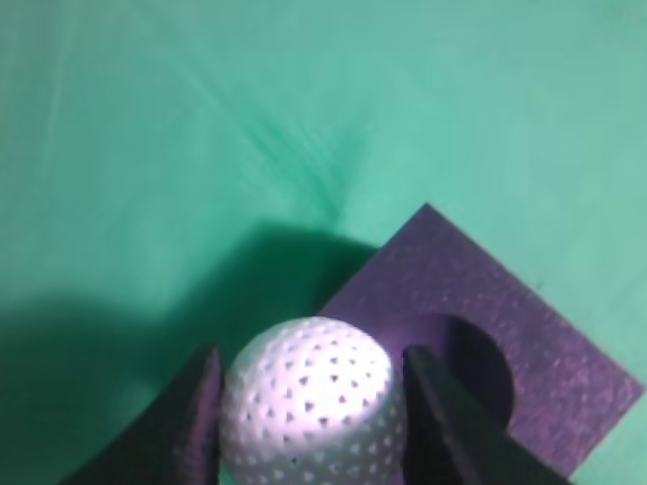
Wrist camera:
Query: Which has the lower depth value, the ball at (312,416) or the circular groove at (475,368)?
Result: the ball
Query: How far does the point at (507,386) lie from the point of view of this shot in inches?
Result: about 6.7 in
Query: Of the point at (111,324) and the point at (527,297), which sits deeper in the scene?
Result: the point at (111,324)
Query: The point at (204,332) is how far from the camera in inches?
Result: about 10.7 in
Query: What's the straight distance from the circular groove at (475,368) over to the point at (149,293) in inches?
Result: about 6.7 in
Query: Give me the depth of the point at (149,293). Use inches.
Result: about 11.1 in
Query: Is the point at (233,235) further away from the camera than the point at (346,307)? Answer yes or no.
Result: yes
